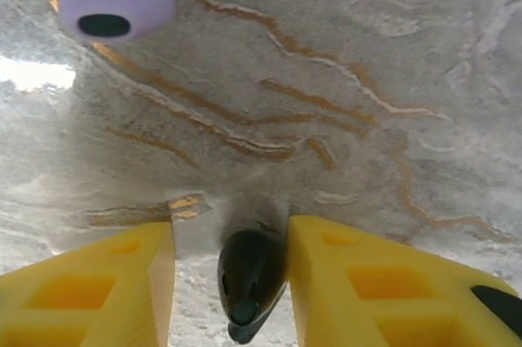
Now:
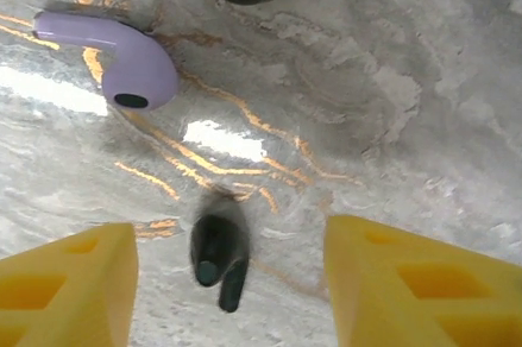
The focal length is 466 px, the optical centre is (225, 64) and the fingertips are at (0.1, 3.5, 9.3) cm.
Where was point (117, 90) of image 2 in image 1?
[80, 12]
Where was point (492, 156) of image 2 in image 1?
out of view
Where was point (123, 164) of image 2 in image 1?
[117, 129]
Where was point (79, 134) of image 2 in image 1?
[50, 96]
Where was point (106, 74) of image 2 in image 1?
out of view
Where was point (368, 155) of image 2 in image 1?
[454, 74]
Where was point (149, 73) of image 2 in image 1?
out of view
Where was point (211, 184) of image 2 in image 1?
[240, 142]
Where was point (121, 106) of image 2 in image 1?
[93, 38]
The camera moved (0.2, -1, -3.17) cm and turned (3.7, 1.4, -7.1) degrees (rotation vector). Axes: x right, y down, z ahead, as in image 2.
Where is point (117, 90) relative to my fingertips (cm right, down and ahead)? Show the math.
In image 1: (80, 12)
Lens distortion: small
With the camera's turn undone = (80, 12) rotated by (-3.7, -1.4, 7.1) degrees = (74, 24)
Disparity in y = 24 - 90 = -66 px
Pixels from centre = 24 - 64 = -40 px
Depth = (focal length * move down - pixels from centre * move ahead) / disparity = (466 * (-1) - (-40) * (-3.17)) / (-66) = (-466 - 126.8) / (-66) = -592.8 / (-66) = 9.0 cm
Right of the camera = (x - centre x) * depth / focal length = (117 - 225) * 9.0 / 466 = -2.1 cm
Down from the camera = (y - centre y) * depth / focal length = (90 - 64) * 9.0 / 466 = 0.5 cm
Offset = (right, down, depth) - fingertips = (-2.1, 0.5, 9.0) - (0.1, 3.5, 9.3) = (-2.2, -3.0, -0.3) cm
Between the fingers? no
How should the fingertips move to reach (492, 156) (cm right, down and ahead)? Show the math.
In image 1: out of view, so can't triangulate
Depth by eye: about 11.0 cm
Right of the camera = (x - centre x) * depth / focal length = (492 - 225) * 11.0 / 466 = 6.3 cm
Down from the camera = (y - centre y) * depth / focal length = (156 - 64) * 11.0 / 466 = 2.2 cm
Offset = (right, down, depth) - fingertips = (6.3, 2.2, 11.0) - (0.1, 3.5, 9.3) = (6.2, -1.3, 1.7) cm
Between the fingers? no
